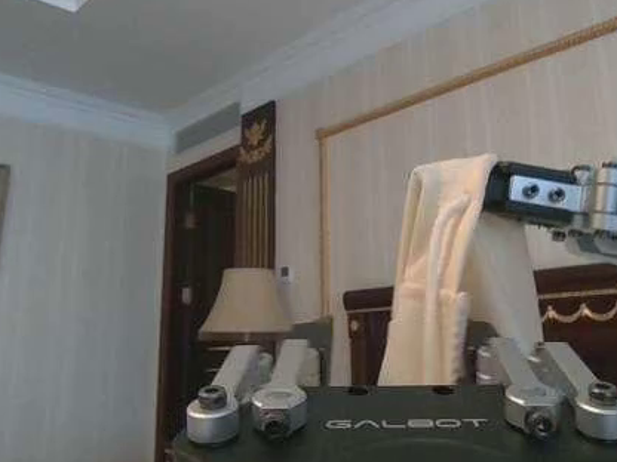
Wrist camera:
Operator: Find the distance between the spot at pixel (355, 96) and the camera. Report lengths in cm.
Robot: 267.7 cm
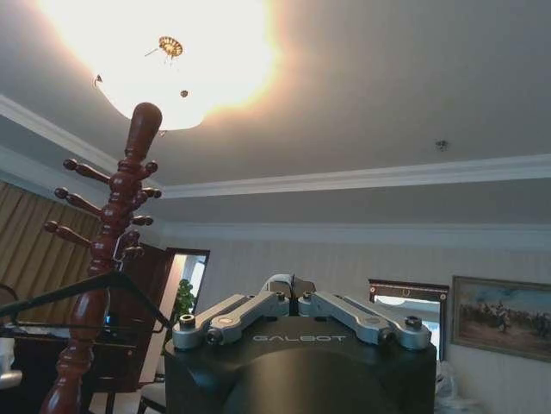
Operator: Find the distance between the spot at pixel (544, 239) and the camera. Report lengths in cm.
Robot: 285.6 cm
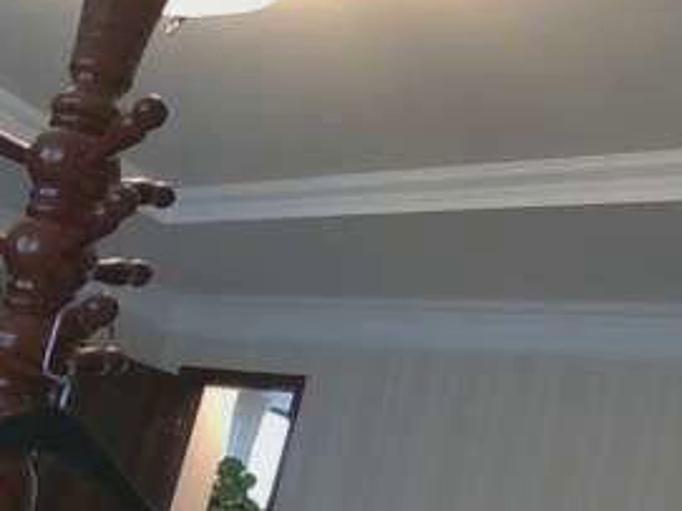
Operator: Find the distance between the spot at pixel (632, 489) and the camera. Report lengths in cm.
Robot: 360.4 cm
